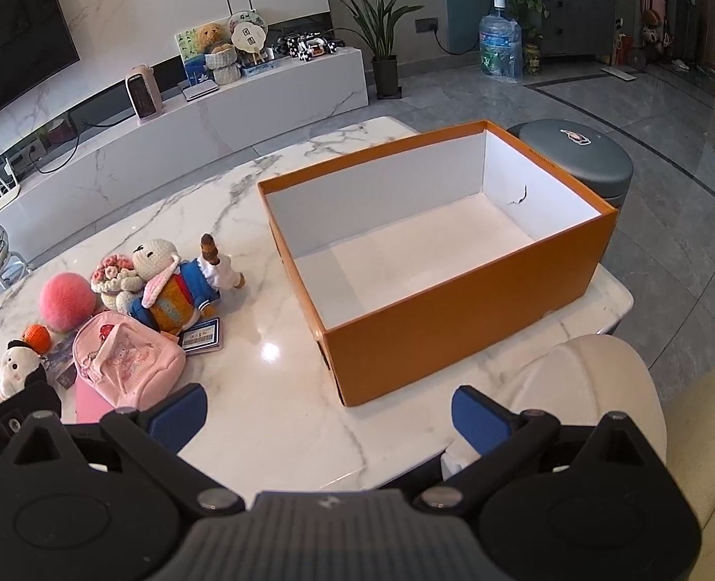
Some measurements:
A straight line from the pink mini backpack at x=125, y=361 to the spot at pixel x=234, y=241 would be 233 millimetres long.
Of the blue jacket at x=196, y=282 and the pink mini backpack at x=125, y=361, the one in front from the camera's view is the pink mini backpack.
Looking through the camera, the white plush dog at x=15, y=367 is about 314 millimetres away.
